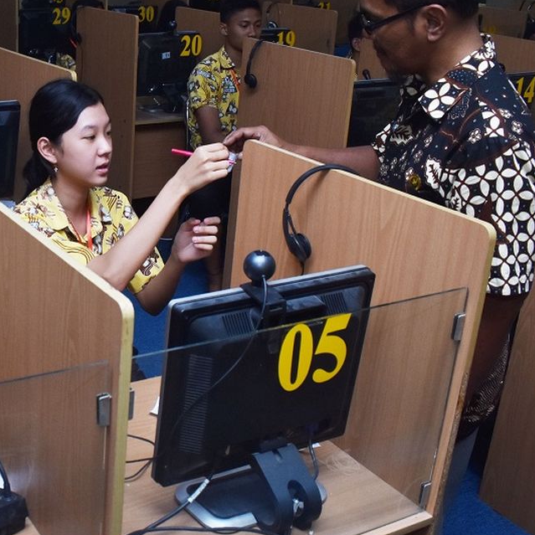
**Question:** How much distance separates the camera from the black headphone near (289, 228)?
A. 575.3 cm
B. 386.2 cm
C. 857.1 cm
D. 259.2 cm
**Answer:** D. 259.2 cm

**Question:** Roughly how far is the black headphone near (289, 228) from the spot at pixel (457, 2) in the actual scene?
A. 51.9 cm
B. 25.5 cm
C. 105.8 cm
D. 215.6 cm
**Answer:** A. 51.9 cm

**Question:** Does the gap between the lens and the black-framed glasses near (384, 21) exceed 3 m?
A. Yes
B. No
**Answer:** B. No

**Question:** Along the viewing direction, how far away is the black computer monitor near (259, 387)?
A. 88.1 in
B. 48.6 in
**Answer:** A. 88.1 in

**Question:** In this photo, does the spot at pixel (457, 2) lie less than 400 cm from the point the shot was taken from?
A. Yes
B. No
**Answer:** A. Yes

